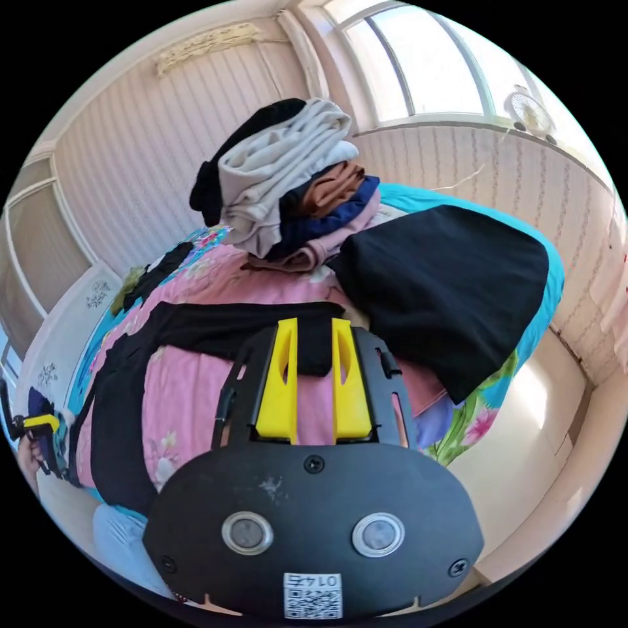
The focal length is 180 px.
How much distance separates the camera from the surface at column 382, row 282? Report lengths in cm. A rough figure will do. 20 centimetres
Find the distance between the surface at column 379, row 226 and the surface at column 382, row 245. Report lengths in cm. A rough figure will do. 8 centimetres
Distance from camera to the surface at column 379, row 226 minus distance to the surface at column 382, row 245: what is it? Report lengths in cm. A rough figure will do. 5 centimetres
